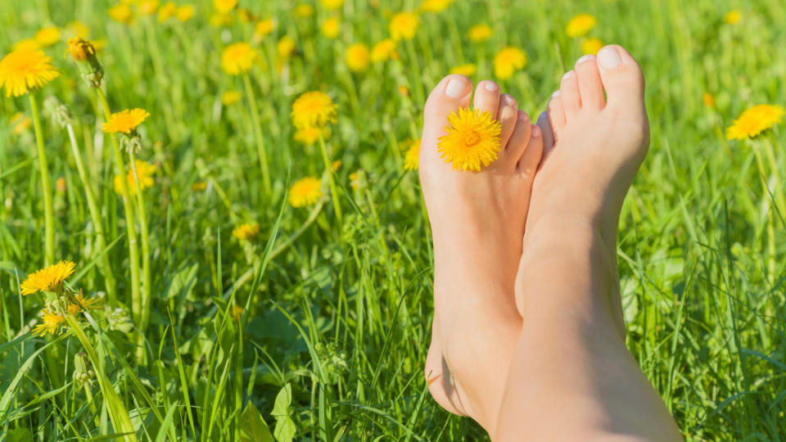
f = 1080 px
The straight-line distance between the dandelion stem @ (128, 215) and the dandelion bud @ (86, 60) is 101 millimeters.
The span of the dandelion bud @ (86, 60) along its longest direction is 34 millimeters.
The estimated width of the dandelion stem @ (128, 215) is 4 millimeters.
In this image, the depth of the yellow dandelion flower @ (470, 140) is roughly 736 millimeters.
For the yellow dandelion flower @ (470, 140), the width is 41 millimeters.
The distance from the camera to the dandelion bud @ (86, 60) is 681 millimeters.
